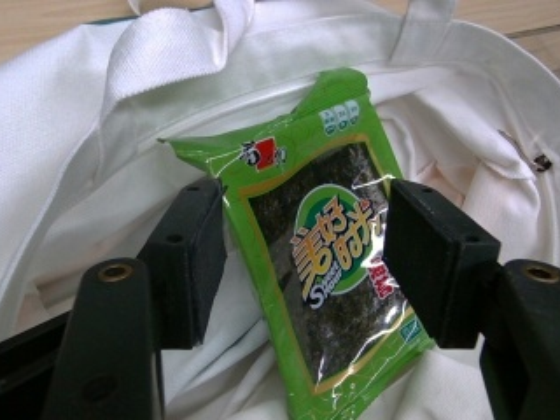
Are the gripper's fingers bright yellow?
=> No, the gripper's fingers are black.
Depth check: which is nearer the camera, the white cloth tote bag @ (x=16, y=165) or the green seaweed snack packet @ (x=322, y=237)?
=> The white cloth tote bag.
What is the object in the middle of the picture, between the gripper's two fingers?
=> A packet of seaweed snack
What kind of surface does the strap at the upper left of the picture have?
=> It has a woven fabric texture.
